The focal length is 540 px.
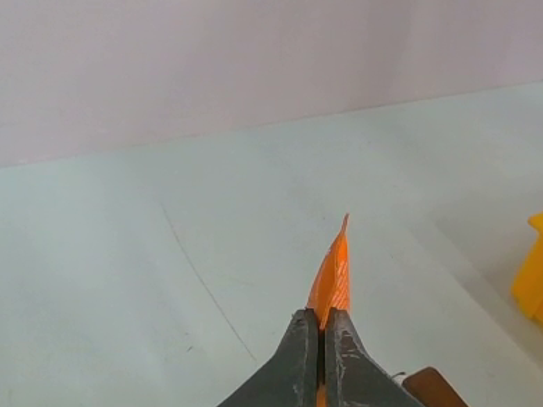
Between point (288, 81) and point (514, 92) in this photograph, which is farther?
point (514, 92)

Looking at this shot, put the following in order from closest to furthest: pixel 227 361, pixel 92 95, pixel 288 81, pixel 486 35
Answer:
pixel 227 361 < pixel 92 95 < pixel 288 81 < pixel 486 35

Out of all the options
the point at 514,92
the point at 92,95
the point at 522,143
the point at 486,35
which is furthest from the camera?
the point at 514,92

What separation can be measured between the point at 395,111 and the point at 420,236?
0.757 ft

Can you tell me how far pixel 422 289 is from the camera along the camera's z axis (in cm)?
43.0

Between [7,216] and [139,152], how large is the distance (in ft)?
0.443

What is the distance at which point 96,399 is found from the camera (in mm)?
335

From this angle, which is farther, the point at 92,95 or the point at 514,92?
the point at 514,92

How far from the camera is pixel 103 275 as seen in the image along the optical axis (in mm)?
414

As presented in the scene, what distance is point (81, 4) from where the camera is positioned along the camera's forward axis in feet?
1.497

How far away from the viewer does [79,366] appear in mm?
352

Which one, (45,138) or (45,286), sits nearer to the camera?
(45,286)

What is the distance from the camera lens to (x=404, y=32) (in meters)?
0.623

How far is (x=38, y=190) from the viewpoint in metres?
0.484

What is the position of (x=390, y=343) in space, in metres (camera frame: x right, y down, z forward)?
(0.087, 0.102, 0.384)

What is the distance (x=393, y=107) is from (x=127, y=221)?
14.44 inches

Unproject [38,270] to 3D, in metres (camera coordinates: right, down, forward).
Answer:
(-0.169, 0.049, 0.413)

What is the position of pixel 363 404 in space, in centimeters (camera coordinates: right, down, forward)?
(1.4, 3.0, 7.9)

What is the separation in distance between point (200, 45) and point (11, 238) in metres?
0.235

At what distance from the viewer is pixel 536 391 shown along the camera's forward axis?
1.176ft

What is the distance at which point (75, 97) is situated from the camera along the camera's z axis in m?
0.497

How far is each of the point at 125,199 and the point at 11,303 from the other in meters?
0.132

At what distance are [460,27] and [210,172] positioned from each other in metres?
0.371
